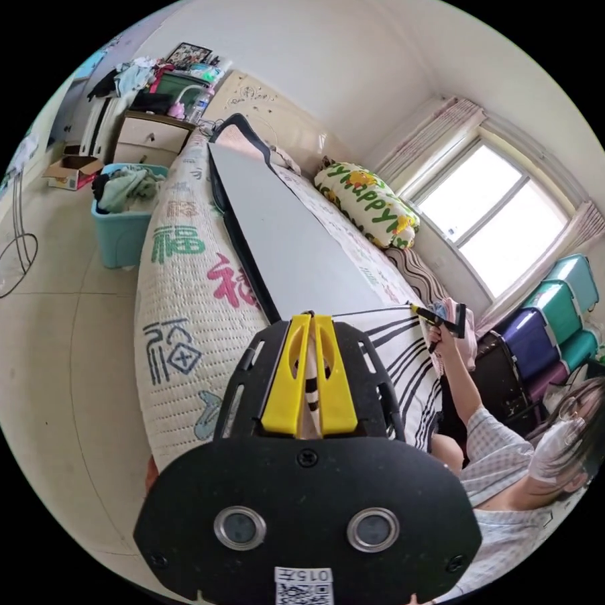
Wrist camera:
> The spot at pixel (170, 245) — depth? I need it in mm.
Estimated at 256 millimetres.
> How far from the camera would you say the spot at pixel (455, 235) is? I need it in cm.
It's roughly 152.0 centimetres from the lens.
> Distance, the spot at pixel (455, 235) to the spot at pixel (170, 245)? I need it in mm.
I'd say 2309 millimetres.
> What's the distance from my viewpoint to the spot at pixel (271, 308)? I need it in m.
The spot at pixel (271, 308) sits about 0.281 metres away.
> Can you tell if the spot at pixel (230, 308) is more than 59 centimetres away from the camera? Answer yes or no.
no
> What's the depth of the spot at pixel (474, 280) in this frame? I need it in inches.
50.5 inches from the camera.
